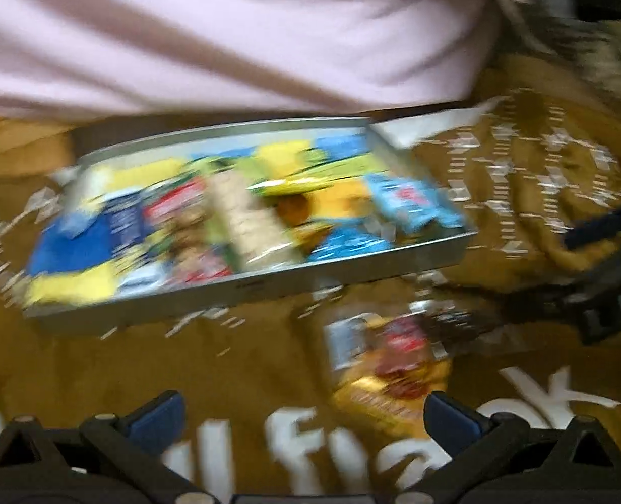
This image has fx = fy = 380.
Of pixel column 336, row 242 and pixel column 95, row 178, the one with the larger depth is pixel column 95, row 178.
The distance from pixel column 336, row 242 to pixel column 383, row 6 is 44.1 cm.
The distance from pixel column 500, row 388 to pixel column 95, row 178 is 44.2 cm.
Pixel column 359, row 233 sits 29.0 cm from the camera.
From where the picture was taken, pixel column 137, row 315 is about 24.3 cm away.
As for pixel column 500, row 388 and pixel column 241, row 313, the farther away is pixel column 241, row 313.
